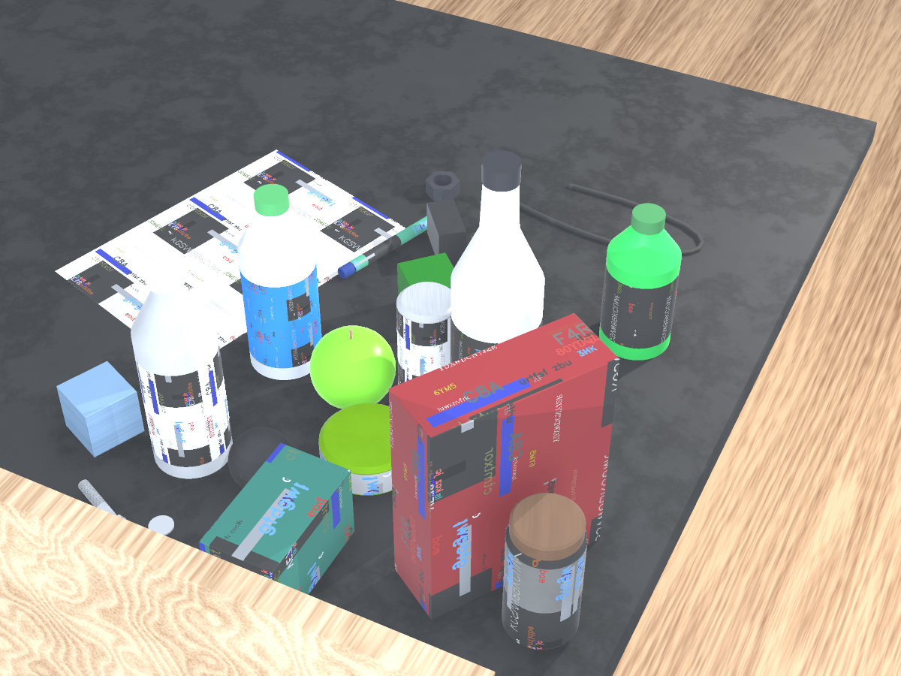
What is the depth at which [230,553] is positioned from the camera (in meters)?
1.106

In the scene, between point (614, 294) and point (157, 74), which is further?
point (157, 74)

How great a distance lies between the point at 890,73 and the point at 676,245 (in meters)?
1.767

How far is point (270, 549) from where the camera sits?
3.637 ft

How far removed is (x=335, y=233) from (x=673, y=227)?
0.356m

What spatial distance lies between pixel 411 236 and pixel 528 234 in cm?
12.3

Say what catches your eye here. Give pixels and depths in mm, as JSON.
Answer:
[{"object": "can", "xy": [360, 446], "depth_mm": 1246}, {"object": "nut", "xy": [442, 185], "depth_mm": 1555}]

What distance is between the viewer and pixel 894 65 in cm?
292.7

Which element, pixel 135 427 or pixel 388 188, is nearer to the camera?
pixel 135 427

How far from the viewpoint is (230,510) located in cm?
113.7

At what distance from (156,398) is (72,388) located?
0.112 m

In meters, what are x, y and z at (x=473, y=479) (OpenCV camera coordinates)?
(0.017, 0.104, 1.071)

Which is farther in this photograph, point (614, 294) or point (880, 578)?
point (880, 578)

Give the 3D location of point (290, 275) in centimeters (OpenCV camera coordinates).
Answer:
(-14.0, -5.5, 127.7)

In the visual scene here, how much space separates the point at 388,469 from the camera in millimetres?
1232

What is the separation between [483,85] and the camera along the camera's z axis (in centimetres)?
173.4

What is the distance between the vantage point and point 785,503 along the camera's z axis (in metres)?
2.061

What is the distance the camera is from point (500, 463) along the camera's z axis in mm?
1077
